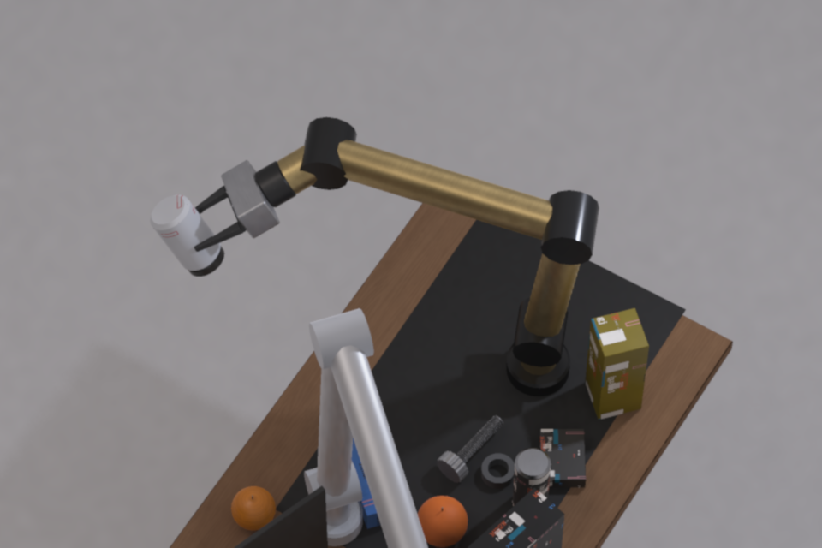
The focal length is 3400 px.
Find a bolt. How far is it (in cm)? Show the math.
Location: (458, 461)
Opposite edges: (444, 474), (500, 419)
Span in pixels = √((500 - 444)² + (474 - 419)²) = 78 px
Real span ≈ 12.4 cm
Distance from the camera = focal length × real span / span in pixels = 3400 × 12.4 / 78 = 540.5 cm
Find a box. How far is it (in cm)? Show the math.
Location: (564, 456)
Opposite edges: (562, 429), (562, 487)
Span in pixels = 487 - 429 = 58 px
Real span ≈ 9.2 cm
Distance from the camera = focal length × real span / span in pixels = 3400 × 9.2 / 58 = 539.3 cm
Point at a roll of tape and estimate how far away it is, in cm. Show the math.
Location: (496, 480)
Opposite edges: (497, 453), (497, 488)
Span in pixels = 488 - 453 = 35 px
Real span ≈ 5.6 cm
Distance from the camera = focal length × real span / span in pixels = 3400 × 5.6 / 35 = 544.0 cm
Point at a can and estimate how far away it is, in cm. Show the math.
Location: (531, 473)
Opposite edges: (514, 476), (549, 478)
Span in pixels = √((549 - 514)² + (478 - 476)²) = 35 px
Real span ≈ 5.2 cm
Distance from the camera = focal length × real span / span in pixels = 3400 × 5.2 / 35 = 505.1 cm
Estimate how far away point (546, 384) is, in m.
5.20
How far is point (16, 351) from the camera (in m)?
6.31
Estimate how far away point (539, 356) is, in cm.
512.8
